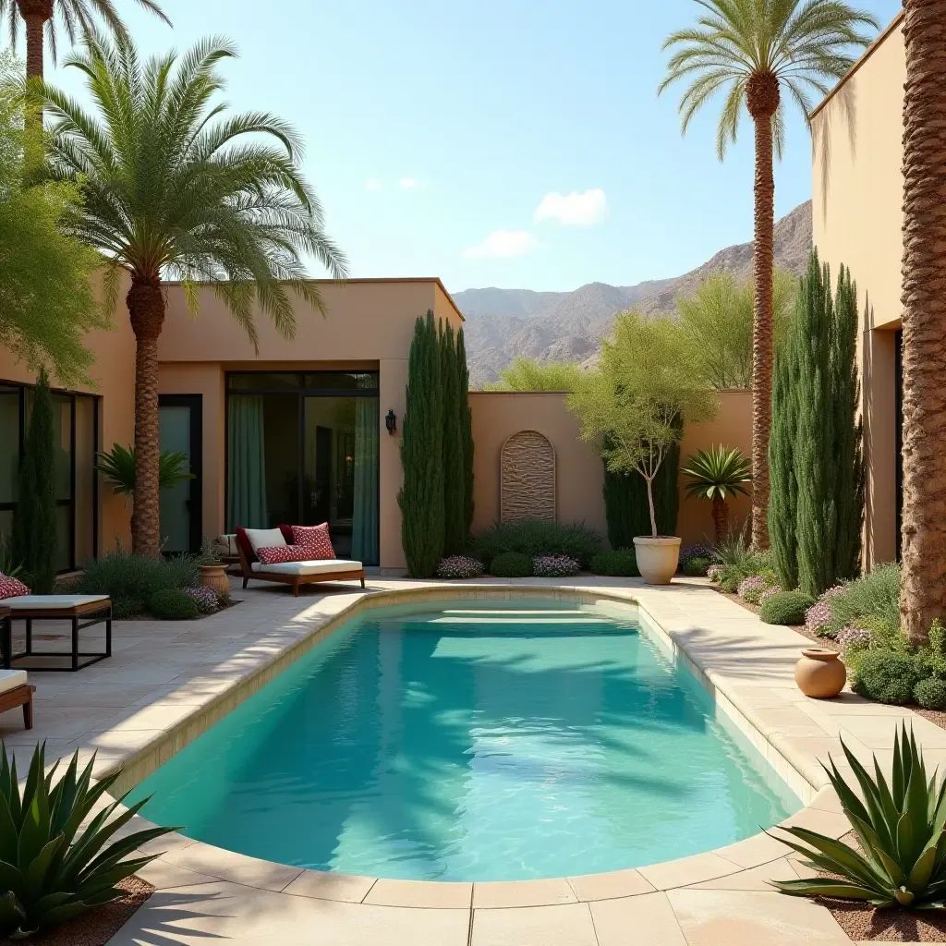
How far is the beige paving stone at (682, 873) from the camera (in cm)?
355.9
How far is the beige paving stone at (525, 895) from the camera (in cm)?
337.7
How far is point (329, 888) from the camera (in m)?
3.43
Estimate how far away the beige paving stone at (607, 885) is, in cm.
343.4
